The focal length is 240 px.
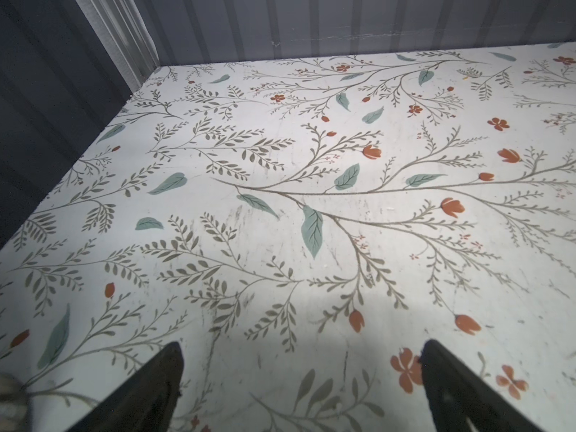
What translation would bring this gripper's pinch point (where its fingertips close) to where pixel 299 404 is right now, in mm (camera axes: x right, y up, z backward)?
(0, -33, -19)

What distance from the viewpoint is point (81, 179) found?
0.234m

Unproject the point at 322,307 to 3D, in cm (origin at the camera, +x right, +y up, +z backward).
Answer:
(2.0, -4.9, -13.8)

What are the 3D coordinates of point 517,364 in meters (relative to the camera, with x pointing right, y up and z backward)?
(0.110, -0.066, -0.109)

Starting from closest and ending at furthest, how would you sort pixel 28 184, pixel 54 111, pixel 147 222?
pixel 147 222 < pixel 28 184 < pixel 54 111

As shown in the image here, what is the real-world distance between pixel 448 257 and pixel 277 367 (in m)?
0.116

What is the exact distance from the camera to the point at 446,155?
190 mm

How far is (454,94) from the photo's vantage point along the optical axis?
235 millimetres

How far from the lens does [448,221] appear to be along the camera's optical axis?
0.514ft

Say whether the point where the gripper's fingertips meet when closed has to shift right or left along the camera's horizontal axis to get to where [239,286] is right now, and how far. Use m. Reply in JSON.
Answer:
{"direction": "left", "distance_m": 0.035}

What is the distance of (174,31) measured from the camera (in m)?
0.367

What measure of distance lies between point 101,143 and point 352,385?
309 millimetres

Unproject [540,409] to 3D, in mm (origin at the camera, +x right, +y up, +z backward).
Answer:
(111, -79, -100)

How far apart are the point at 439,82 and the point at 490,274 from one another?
8.13 inches

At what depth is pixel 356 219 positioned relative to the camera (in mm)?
168

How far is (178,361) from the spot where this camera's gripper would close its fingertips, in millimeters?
47

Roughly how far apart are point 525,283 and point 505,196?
0.062 metres

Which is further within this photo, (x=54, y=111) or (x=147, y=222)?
(x=54, y=111)

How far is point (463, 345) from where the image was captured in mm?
117

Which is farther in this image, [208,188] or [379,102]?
[379,102]

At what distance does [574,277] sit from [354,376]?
0.135m

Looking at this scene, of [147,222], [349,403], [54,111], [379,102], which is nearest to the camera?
[349,403]

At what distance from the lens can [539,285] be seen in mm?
127

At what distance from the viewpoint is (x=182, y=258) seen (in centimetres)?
17.0

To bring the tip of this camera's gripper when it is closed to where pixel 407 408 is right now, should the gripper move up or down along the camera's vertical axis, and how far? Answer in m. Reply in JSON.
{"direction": "down", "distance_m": 0.032}

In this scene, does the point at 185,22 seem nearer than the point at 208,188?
No

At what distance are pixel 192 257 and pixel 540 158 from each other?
27.0 cm
